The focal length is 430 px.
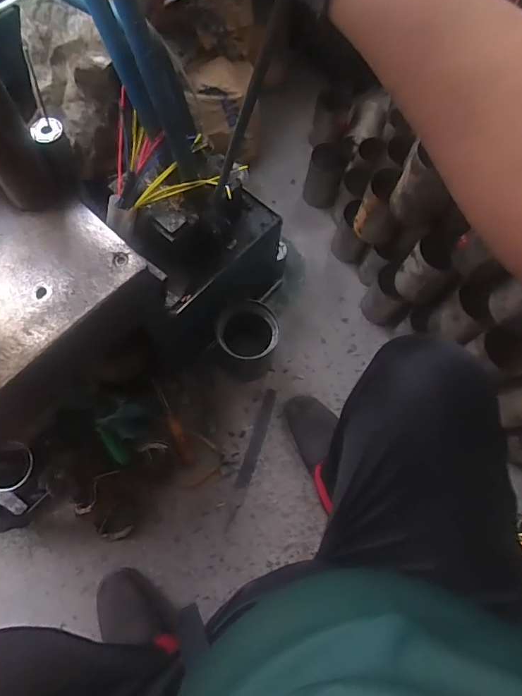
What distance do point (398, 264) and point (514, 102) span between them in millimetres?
683

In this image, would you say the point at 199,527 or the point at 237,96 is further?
the point at 237,96

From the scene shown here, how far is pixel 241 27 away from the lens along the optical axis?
100.1 cm

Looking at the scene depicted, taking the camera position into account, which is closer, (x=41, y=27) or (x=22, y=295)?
(x=22, y=295)

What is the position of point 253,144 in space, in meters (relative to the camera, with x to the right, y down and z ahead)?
(-0.019, -0.505, 1.058)

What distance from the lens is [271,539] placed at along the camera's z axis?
85.3 cm

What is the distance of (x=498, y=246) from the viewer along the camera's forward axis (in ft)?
0.899

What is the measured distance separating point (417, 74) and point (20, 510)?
90.3 centimetres

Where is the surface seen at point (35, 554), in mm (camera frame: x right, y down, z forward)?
(-426, 390, 807)

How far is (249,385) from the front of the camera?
94.9 cm

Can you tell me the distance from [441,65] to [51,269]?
468 millimetres

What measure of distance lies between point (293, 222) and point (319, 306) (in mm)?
223

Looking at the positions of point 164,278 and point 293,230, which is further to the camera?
point 293,230

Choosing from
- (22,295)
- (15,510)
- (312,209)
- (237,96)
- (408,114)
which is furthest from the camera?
(312,209)

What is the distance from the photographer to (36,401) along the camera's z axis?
0.607 meters

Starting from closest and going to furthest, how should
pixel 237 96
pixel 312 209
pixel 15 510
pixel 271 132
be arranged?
pixel 15 510
pixel 237 96
pixel 312 209
pixel 271 132

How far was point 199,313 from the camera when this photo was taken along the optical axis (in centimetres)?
91.1

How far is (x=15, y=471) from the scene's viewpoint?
30.31 inches

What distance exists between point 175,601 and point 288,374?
502 millimetres

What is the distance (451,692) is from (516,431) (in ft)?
2.287

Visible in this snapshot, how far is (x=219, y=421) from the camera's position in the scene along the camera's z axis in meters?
0.914

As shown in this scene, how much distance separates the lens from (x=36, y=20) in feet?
2.058

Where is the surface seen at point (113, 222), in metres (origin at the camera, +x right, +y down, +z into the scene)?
(-0.224, -0.191, 0.643)
